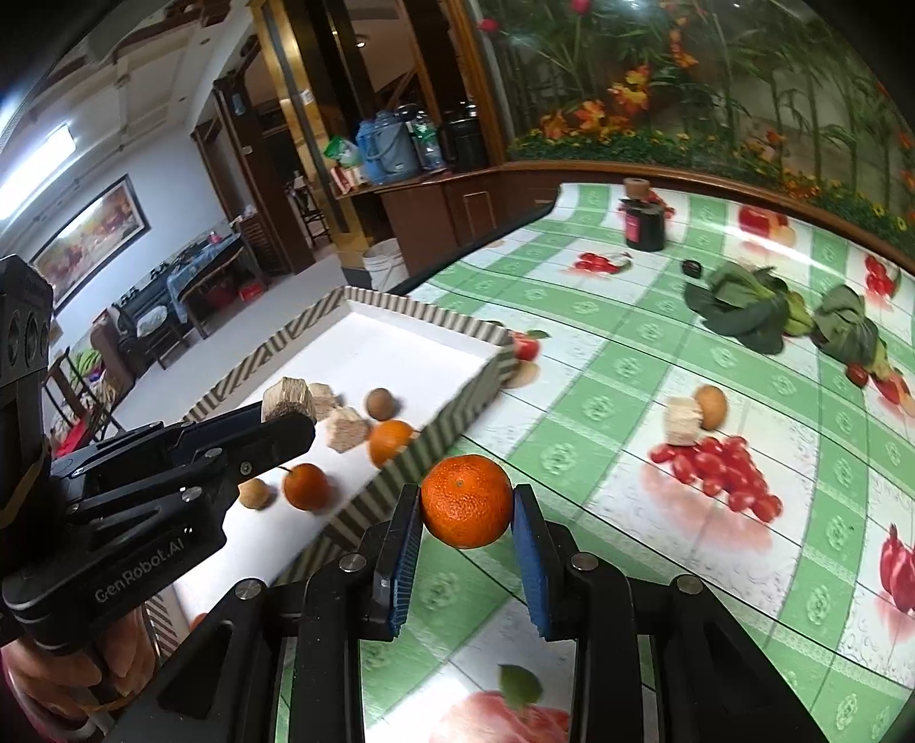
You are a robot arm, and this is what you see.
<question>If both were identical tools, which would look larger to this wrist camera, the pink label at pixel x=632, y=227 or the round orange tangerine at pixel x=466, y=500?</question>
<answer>the round orange tangerine</answer>
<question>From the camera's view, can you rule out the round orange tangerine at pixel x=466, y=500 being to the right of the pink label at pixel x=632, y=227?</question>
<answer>yes</answer>
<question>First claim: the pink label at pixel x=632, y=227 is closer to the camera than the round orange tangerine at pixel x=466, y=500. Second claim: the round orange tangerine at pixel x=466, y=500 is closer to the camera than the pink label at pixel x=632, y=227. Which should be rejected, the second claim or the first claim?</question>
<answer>the first claim</answer>
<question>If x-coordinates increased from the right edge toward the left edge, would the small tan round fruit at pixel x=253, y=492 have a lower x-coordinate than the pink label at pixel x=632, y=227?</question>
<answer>no</answer>
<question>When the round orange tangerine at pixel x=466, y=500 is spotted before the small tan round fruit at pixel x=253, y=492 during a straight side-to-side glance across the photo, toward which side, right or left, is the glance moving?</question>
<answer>left</answer>
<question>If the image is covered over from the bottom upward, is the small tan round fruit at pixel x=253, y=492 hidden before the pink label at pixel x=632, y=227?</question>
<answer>yes</answer>
